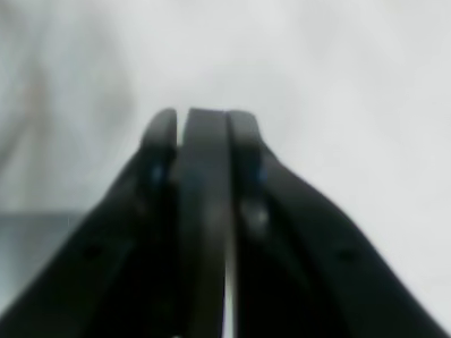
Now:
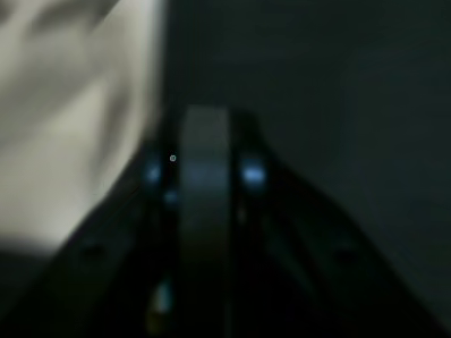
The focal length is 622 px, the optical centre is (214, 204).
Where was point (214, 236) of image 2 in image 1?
on the gripper
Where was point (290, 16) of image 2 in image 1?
out of view
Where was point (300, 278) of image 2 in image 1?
on the gripper
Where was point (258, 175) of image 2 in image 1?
on the gripper
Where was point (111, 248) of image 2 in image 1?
on the gripper
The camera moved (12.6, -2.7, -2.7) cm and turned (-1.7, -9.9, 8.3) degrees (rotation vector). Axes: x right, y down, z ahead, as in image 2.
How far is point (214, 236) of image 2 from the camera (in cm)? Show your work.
In image 1: it moves with the camera, so can't triangulate
Depth ≈ 9.2 cm
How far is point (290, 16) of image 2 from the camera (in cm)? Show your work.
In image 1: out of view, so can't triangulate
Depth ≈ 18.7 cm
